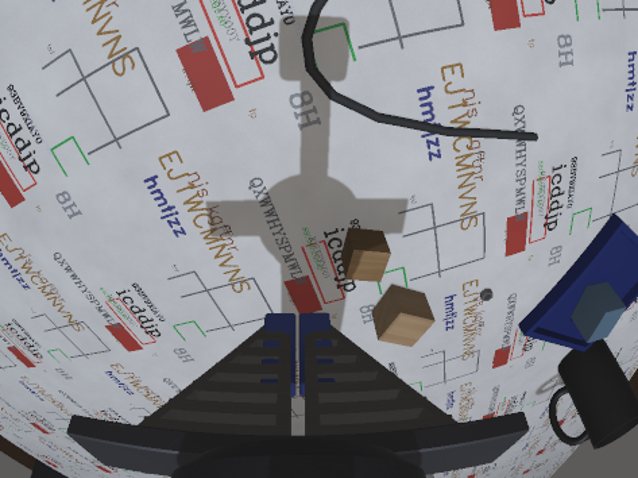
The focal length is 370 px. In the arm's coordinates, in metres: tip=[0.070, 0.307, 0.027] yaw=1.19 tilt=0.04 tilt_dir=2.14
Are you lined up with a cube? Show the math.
Cube: pixel (364, 254)
Spot straight below the gripper: (291, 168)
Gap right in the picture ≈ 0.042 m
Gap up in the picture ≈ -0.043 m
Picture right, in the arm's axes = (cos(yaw), sin(yaw)) = (cos(1.19), sin(1.19)) = (0.372, 0.928)
Picture up, in the arm's axes = (-sin(yaw), cos(yaw)) = (-0.928, 0.372)
Move = gap right * picture right + gap up * picture up = 0.042 * (0.372, 0.928) + (-0.043) * (-0.928, 0.372) = (0.056, 0.023) m
Goal = tip + move = (0.070, 0.307) + (0.056, 0.023) = (0.126, 0.330) m
Distance to move = sqrt(0.056^2 + 0.023^2) = 0.061 m
Lined up (within 0.02 m)? 0.061 >= 0.02, so no
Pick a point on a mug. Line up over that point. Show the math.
Mug: pixel (596, 396)
Spot straight below the gripper: (291, 168)
Gap right in the picture ≈ 0.325 m
Gap up in the picture ≈ -0.215 m
Picture right, in the arm's axes = (cos(yaw), sin(yaw)) = (cos(1.19), sin(1.19)) = (0.372, 0.928)
Picture up, in the arm's axes = (-sin(yaw), cos(yaw)) = (-0.928, 0.372)
Move = gap right * picture right + gap up * picture up = 0.325 * (0.372, 0.928) + (-0.215) * (-0.928, 0.372) = (0.320, 0.222) m
Goal = tip + move = (0.070, 0.307) + (0.320, 0.222) = (0.390, 0.529) m
Distance to move = sqrt(0.320^2 + 0.222^2) = 0.389 m
Lined up before the move (within 0.02 m)? 0.389 >= 0.02, so no
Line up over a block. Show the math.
Block: pixel (598, 312)
Spot straight below the gripper: (291, 168)
Gap right in the picture ≈ 0.272 m
Gap up in the picture ≈ -0.113 m
Picture right, in the arm's axes = (cos(yaw), sin(yaw)) = (cos(1.19), sin(1.19)) = (0.372, 0.928)
Picture up, in the arm's axes = (-sin(yaw), cos(yaw)) = (-0.928, 0.372)
Move = gap right * picture right + gap up * picture up = 0.272 * (0.372, 0.928) + (-0.113) * (-0.928, 0.372) = (0.206, 0.210) m
Goal = tip + move = (0.070, 0.307) + (0.206, 0.210) = (0.276, 0.517) m
Distance to move = sqrt(0.206^2 + 0.210^2) = 0.294 m
Lined up before the move (within 0.02 m)? 0.294 >= 0.02, so no
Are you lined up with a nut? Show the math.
Nut: pixel (486, 295)
Spot straight below the gripper: (291, 168)
Gap right in the picture ≈ 0.152 m
Gap up in the picture ≈ -0.103 m
Picture right, in the arm's axes = (cos(yaw), sin(yaw)) = (cos(1.19), sin(1.19)) = (0.372, 0.928)
Picture up, in the arm's axes = (-sin(yaw), cos(yaw)) = (-0.928, 0.372)
Move = gap right * picture right + gap up * picture up = 0.152 * (0.372, 0.928) + (-0.103) * (-0.928, 0.372) = (0.152, 0.103) m
Goal = tip + move = (0.070, 0.307) + (0.152, 0.103) = (0.222, 0.410) m
Distance to move = sqrt(0.152^2 + 0.103^2) = 0.184 m
Lined up (within 0.02 m)? 0.184 >= 0.02, so no
